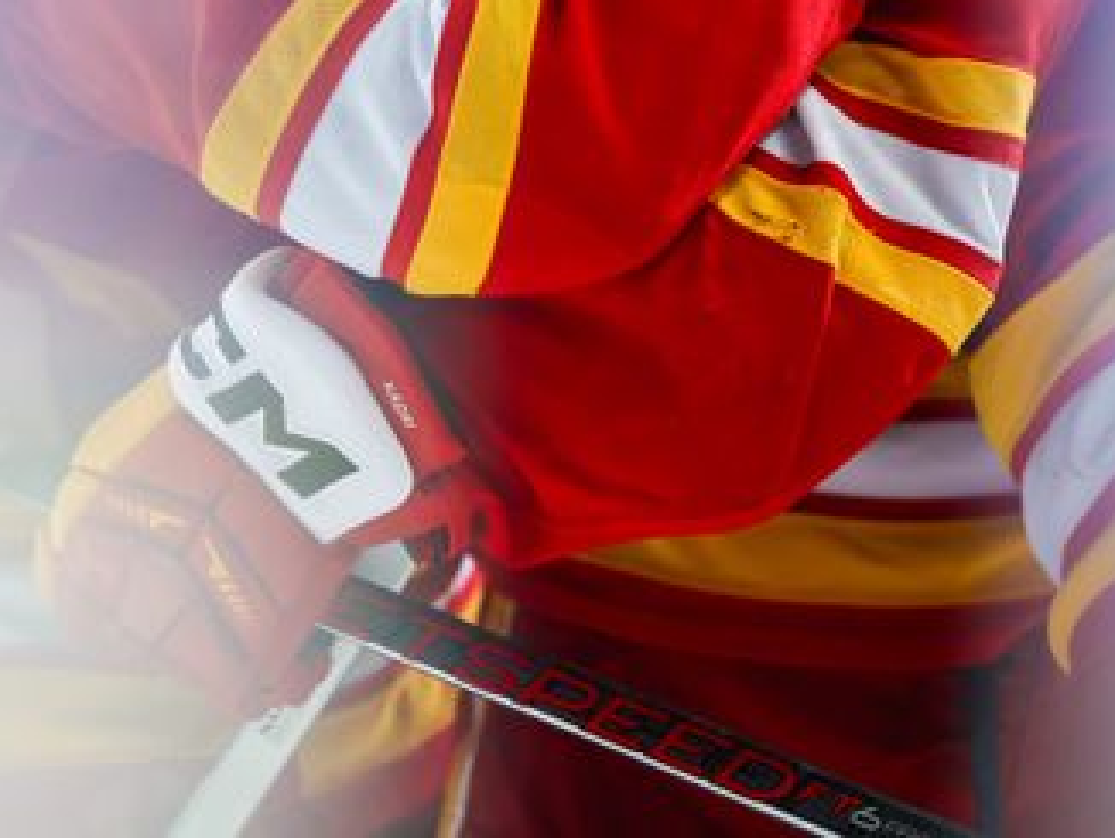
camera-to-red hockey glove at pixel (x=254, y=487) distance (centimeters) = 211
